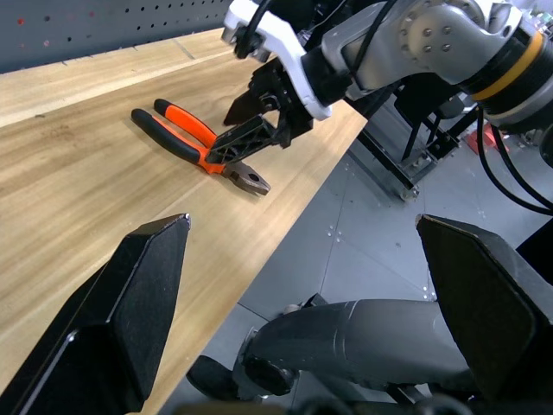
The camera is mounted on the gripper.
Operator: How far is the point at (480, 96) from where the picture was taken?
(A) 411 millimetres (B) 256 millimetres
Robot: B
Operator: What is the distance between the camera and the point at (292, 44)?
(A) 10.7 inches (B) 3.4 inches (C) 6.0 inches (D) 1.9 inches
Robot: A
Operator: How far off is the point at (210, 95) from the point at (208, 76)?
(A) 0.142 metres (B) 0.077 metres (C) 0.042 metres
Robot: C
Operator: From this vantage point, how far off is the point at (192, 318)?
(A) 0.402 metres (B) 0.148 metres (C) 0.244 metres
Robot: C
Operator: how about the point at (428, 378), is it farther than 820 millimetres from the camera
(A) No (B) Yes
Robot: A
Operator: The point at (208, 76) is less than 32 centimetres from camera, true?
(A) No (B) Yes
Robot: A
